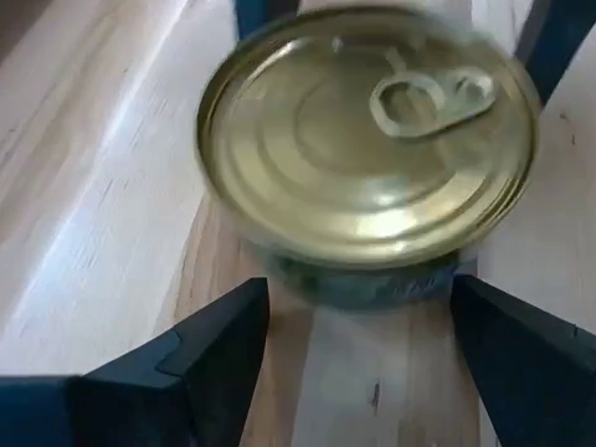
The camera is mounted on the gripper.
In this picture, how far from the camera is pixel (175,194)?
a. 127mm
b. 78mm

a

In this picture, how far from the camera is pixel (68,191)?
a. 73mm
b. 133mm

b

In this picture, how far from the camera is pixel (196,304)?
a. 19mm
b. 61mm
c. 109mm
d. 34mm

c

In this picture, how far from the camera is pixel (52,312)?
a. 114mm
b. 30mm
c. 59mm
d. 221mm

a

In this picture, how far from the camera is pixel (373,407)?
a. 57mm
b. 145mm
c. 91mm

c

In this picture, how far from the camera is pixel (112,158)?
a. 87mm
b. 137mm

b

